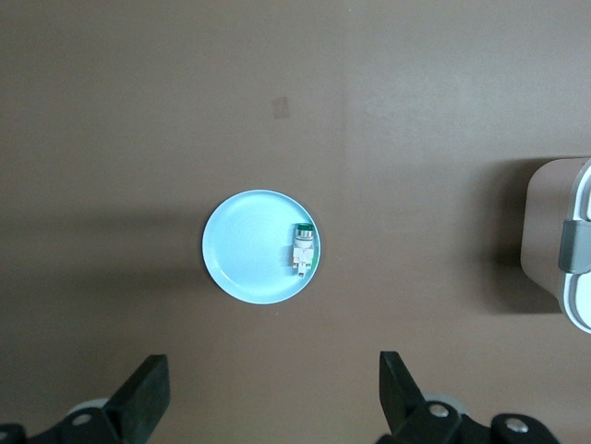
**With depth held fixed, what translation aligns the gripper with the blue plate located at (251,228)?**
6.5 cm to the left, 2.2 cm up

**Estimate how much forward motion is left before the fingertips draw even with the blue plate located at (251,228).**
roughly 40.9 cm

